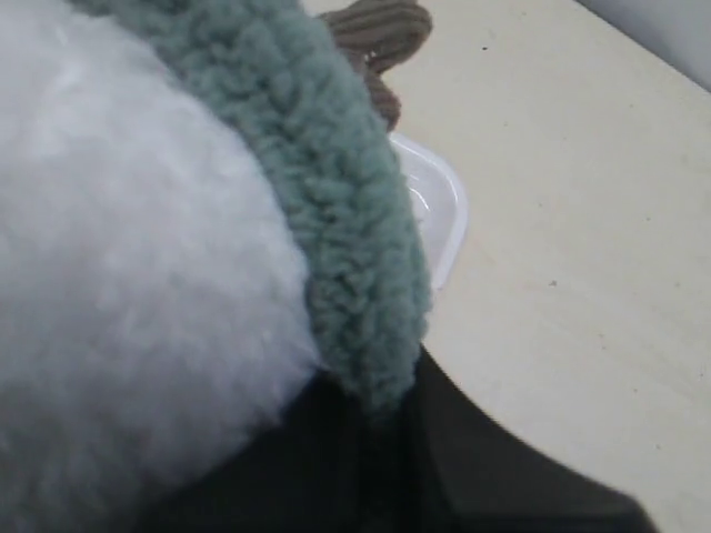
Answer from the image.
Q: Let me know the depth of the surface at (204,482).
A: About 0.063 m
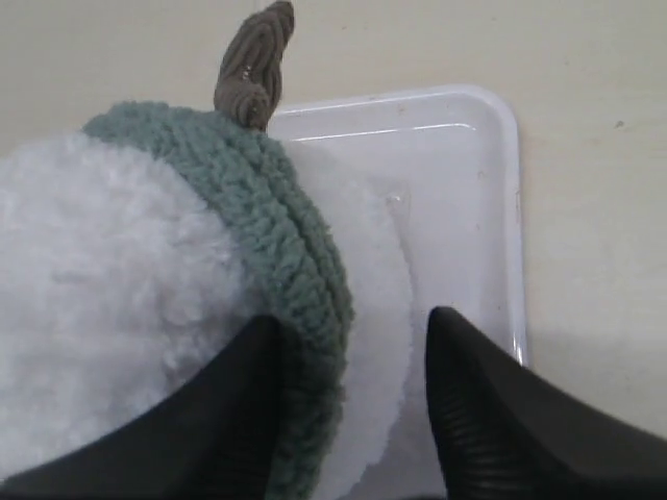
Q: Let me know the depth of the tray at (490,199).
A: About 0.256 m
